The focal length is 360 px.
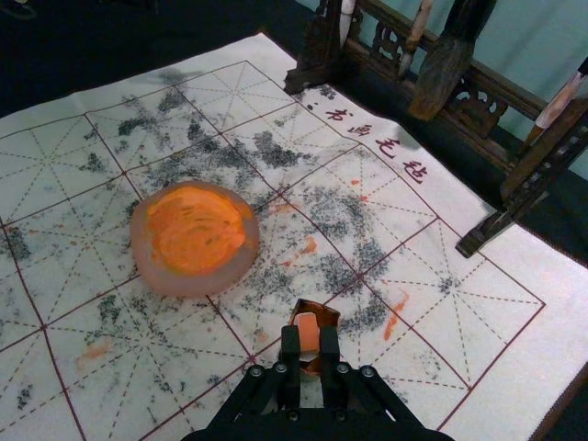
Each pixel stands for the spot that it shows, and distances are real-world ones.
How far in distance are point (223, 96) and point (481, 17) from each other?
25.5 centimetres

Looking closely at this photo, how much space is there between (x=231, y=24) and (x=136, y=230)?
35.5cm

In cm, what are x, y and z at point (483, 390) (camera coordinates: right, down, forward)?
(12.2, 10.8, 22.8)

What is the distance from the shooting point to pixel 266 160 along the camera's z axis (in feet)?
1.116

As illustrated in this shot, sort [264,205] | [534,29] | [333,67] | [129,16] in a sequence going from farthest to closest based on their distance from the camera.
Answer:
[129,16], [333,67], [534,29], [264,205]

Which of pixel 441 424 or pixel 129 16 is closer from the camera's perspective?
pixel 441 424

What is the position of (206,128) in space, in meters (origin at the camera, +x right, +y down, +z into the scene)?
(-0.085, -0.093, 0.362)

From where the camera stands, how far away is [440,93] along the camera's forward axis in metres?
0.278

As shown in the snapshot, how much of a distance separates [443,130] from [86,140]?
0.353 meters

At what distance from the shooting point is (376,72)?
1.143 feet

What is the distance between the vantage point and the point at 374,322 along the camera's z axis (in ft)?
0.825

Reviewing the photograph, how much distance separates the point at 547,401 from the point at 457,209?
0.153 m

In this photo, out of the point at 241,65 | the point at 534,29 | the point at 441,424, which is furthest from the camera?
the point at 241,65

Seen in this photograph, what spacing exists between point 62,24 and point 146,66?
14.7 cm

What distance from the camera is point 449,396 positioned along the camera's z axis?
0.224 meters

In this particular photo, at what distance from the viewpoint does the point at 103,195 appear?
0.999ft

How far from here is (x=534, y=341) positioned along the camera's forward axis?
0.249m

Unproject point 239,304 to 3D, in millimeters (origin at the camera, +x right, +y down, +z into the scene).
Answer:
(-36, 59, 253)

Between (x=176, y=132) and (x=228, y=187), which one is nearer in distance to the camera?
(x=228, y=187)

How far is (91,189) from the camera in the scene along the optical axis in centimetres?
30.7

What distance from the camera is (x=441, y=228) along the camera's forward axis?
0.303 meters

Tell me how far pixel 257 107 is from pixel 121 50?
0.644ft

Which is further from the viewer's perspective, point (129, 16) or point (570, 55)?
point (129, 16)
